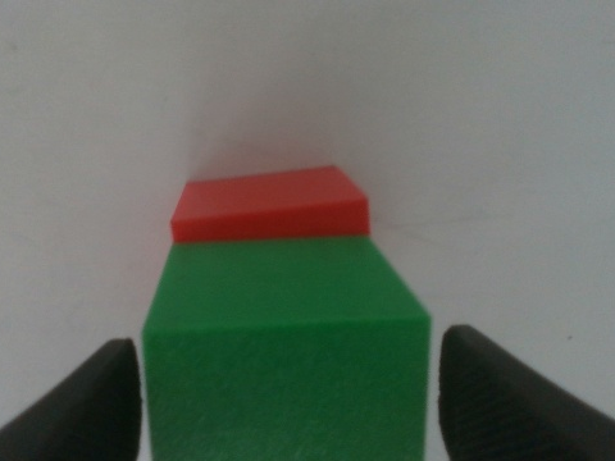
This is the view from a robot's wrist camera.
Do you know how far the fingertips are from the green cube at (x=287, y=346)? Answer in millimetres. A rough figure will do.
27 millimeters.
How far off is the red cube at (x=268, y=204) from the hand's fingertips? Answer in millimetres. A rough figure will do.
56 millimeters.
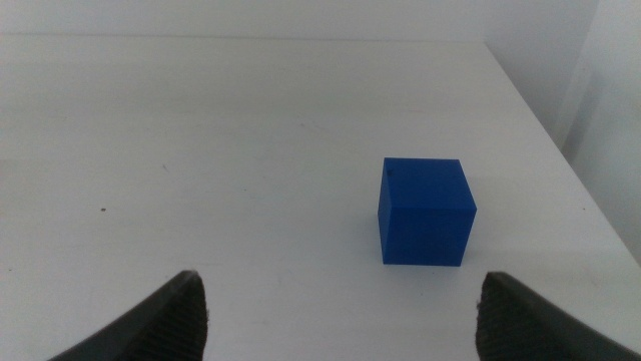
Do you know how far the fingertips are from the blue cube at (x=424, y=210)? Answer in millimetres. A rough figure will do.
163 millimeters.
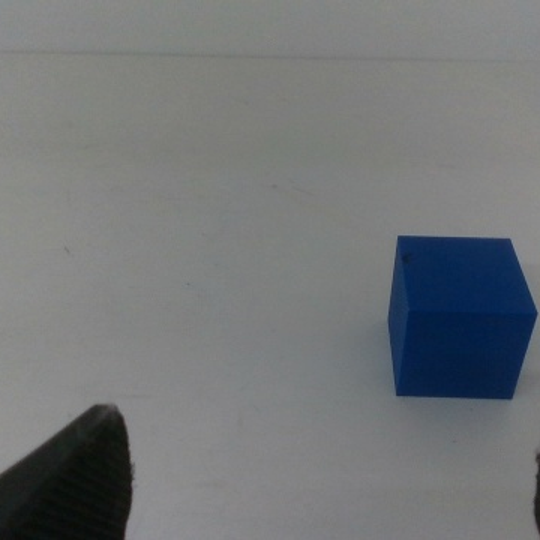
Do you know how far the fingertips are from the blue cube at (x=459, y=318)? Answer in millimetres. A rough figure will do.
164 millimeters.
